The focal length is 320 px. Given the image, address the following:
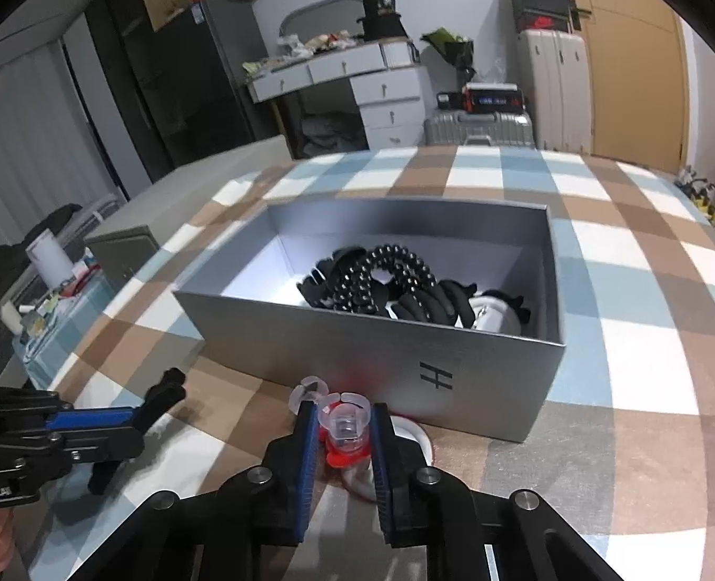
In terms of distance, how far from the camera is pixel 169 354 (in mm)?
220

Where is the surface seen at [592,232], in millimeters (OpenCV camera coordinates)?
(203, -57, 225)

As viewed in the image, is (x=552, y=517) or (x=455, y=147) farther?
(x=455, y=147)

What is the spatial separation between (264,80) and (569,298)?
193.8cm

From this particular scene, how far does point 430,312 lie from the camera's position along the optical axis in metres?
0.13

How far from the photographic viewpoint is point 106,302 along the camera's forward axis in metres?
0.69

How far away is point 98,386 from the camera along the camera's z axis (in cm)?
21.0

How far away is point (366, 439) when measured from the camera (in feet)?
0.39

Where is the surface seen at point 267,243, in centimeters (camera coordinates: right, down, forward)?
(-6.4, -3.4, 22.5)

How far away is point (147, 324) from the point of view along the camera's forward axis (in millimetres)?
263

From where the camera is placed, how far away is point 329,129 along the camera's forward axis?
1803mm

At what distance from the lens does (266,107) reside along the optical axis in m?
1.79

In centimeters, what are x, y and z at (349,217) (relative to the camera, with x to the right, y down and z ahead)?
(-0.5, -4.6, 20.1)

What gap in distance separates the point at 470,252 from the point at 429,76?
1.91 m

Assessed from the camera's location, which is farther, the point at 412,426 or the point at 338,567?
the point at 412,426

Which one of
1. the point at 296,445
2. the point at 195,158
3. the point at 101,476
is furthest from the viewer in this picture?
the point at 195,158

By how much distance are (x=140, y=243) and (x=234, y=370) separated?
0.38 metres

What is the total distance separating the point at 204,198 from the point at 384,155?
0.29 metres

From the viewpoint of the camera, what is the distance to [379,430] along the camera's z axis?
0.10 m

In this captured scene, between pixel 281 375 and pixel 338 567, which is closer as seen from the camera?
pixel 338 567

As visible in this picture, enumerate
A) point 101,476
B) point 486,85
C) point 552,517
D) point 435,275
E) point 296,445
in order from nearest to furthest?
point 552,517 → point 296,445 → point 101,476 → point 435,275 → point 486,85

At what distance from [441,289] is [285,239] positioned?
13.5 cm

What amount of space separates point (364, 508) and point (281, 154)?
2.124 ft
